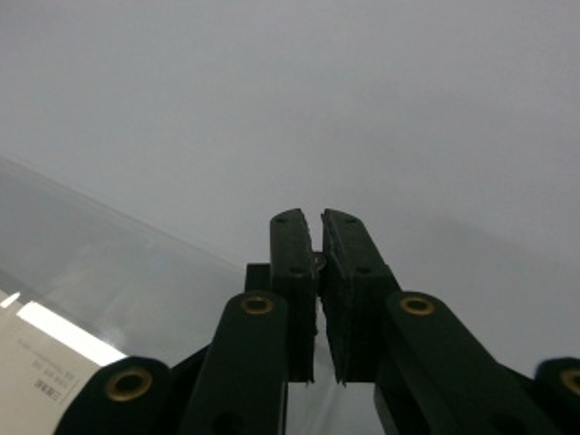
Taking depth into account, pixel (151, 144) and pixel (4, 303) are 4 inches apart.
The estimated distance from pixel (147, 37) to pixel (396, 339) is 9 inches.
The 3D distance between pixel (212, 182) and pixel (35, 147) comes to 4 inches.
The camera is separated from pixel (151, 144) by 8 inches.
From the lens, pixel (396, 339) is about 3 inches away.
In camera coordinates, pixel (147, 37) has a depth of 9 inches.
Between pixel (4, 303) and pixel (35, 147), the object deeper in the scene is pixel (35, 147).
